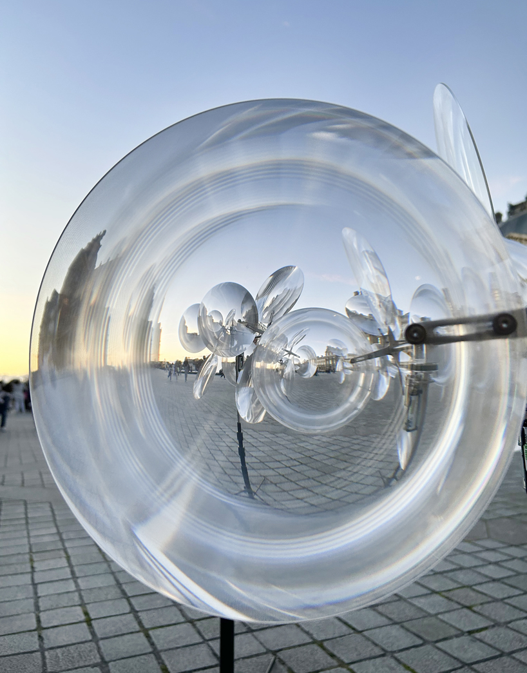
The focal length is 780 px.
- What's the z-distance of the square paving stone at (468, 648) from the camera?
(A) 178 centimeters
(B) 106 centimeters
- A
